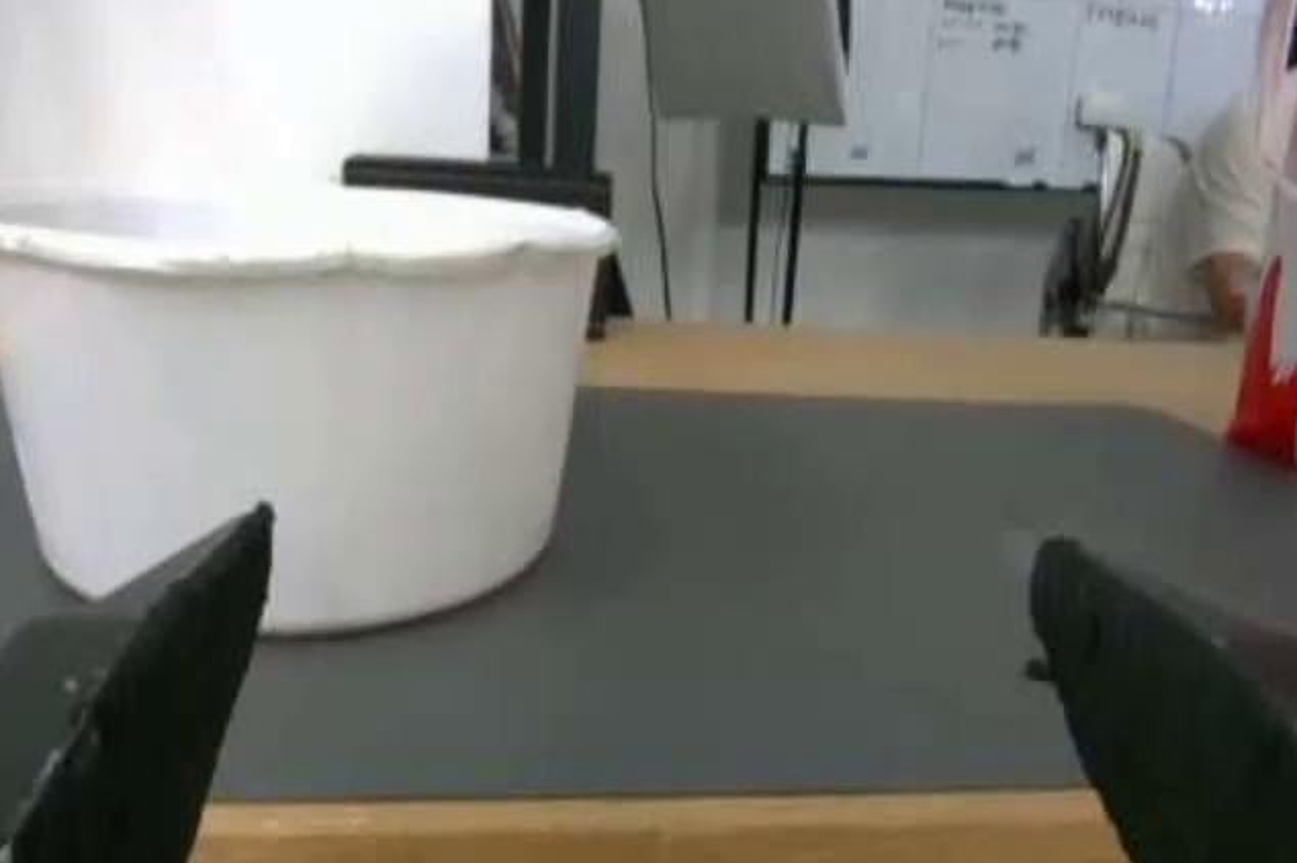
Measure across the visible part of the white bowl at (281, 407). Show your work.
Real size ≈ 18.1 cm
Edge pixels: (7, 407), (571, 407)
Size in the image = 571 - 7 = 564 px
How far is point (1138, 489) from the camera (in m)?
0.500
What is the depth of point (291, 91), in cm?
81.4
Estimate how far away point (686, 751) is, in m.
0.284
